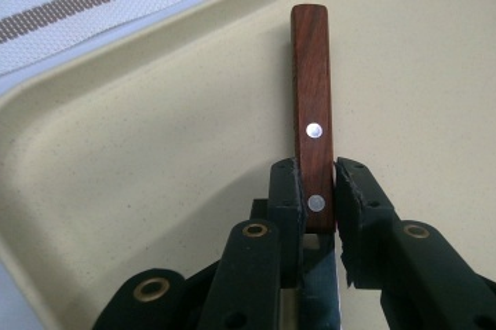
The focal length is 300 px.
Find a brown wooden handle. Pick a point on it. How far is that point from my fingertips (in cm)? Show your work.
Where the fingertips would meet: pixel (316, 185), depth ≈ 11.4 cm
Brown wooden handle: pixel (312, 85), depth ≈ 9.9 cm
Ahead = object depth - fingertip depth = 9.9 - 11.4 = -1.5 cm
Right of the fingertips ≈ -0.3 cm
Down from the fingertips ≈ -3.4 cm
Total distance = √(ahead² + right² + down²) = √((-1.5)² + (-0.3)² + (-3.4)²) = 3.7 cm
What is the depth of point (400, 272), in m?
0.064
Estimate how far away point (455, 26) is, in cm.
17.6
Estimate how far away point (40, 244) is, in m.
0.092
